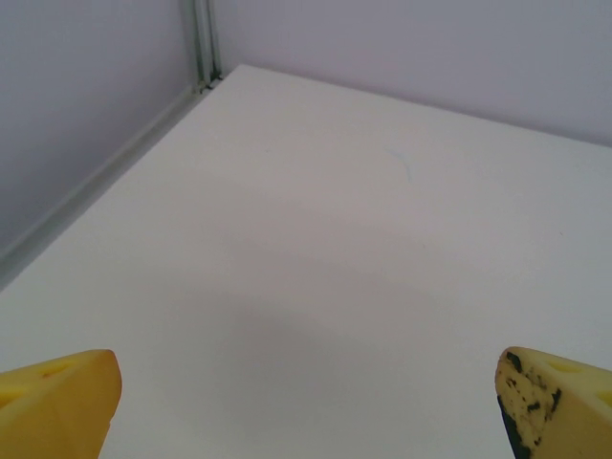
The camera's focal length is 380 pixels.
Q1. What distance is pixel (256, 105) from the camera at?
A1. ~45.4 centimeters

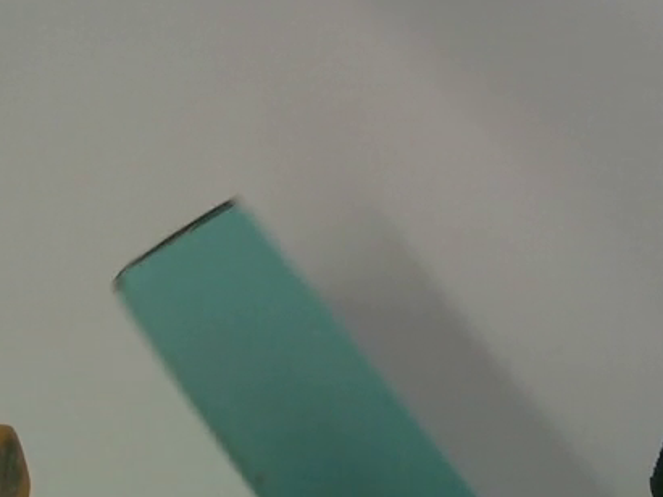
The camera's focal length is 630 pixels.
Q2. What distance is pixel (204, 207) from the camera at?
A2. ~29.8 centimeters

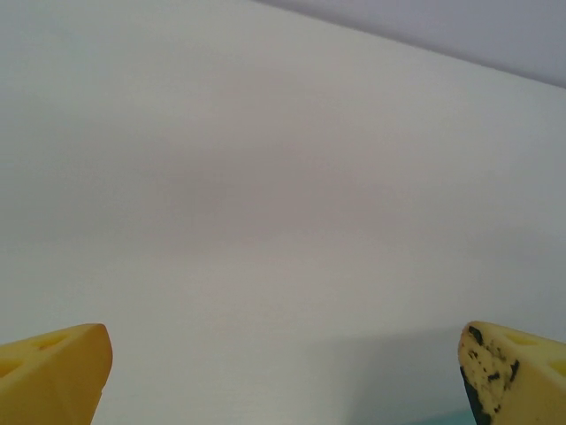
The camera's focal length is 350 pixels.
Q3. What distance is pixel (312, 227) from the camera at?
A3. ~31.8 centimeters

